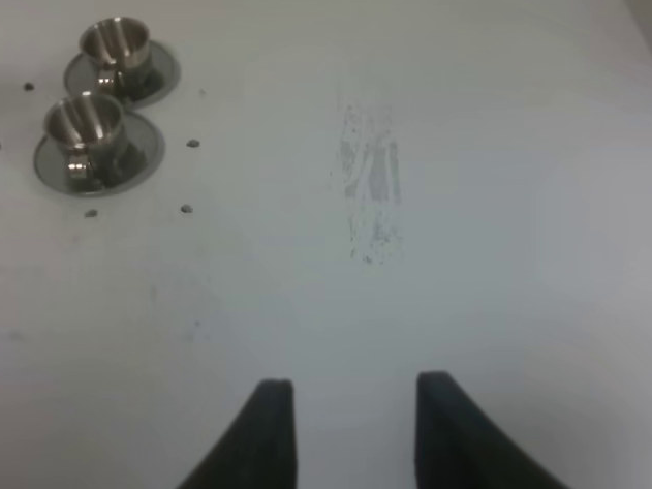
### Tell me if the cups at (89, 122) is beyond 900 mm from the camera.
Nope

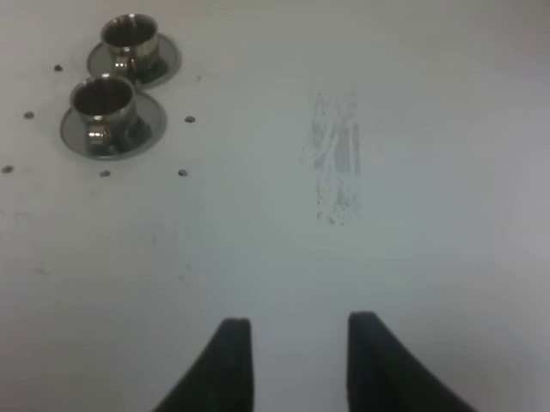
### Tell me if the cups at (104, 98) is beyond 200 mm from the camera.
Yep

